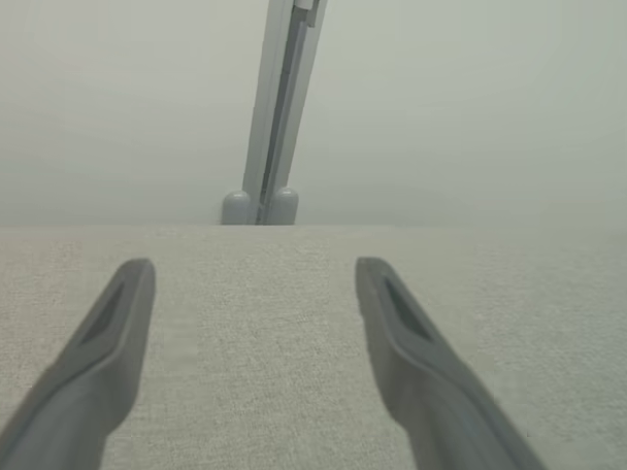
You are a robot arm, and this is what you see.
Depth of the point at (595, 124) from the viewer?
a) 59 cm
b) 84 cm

b

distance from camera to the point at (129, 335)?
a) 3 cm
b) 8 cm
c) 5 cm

b

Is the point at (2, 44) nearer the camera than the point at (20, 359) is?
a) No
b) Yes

a

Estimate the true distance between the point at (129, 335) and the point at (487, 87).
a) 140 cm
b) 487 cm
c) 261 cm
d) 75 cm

d

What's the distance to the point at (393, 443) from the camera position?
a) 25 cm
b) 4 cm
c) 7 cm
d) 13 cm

a

